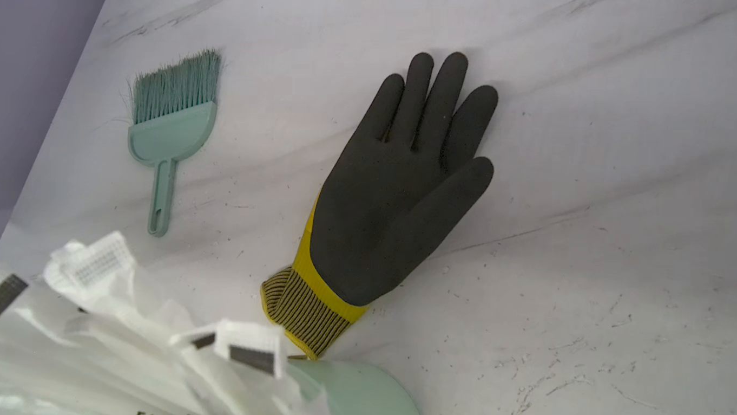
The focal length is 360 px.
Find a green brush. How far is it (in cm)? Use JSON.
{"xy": [173, 93], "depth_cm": 41.0}
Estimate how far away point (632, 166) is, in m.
0.234
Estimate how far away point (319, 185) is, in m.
0.320
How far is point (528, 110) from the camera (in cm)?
26.7
